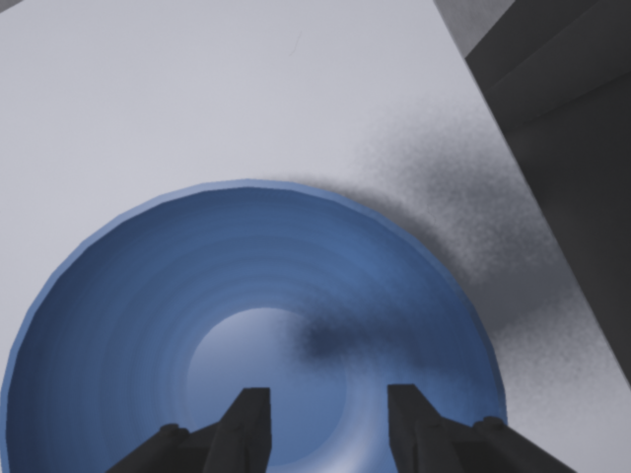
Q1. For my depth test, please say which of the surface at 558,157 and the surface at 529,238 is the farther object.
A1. Between the surface at 558,157 and the surface at 529,238, the object deeper in the scene is the surface at 558,157.

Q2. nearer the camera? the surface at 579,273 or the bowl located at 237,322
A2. In the depth comparison of the surface at 579,273 and the bowl located at 237,322, the closer one is the bowl located at 237,322.

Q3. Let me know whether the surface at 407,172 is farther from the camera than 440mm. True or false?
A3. False.

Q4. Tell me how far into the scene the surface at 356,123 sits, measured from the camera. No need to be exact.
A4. The depth of the surface at 356,123 is 200mm.

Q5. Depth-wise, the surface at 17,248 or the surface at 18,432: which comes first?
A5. Looking at the surface at 17,248 and the surface at 18,432, the camera sits closer to the surface at 18,432.

